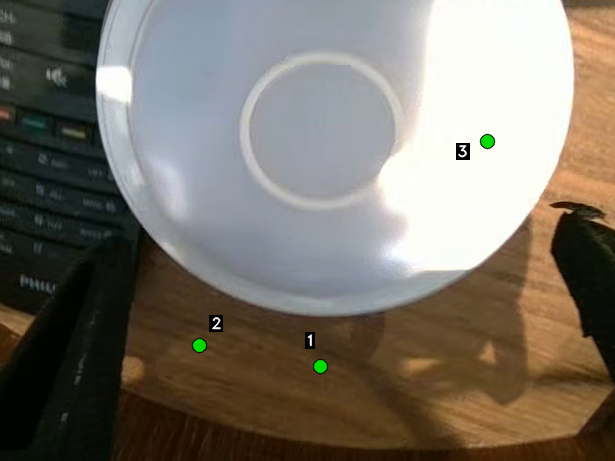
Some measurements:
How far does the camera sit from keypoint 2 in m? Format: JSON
{"answer_m": 0.194}
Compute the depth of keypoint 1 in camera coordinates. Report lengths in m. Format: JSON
{"answer_m": 0.195}
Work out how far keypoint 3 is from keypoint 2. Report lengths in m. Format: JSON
{"answer_m": 0.119}
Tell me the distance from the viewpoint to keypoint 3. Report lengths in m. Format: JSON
{"answer_m": 0.113}
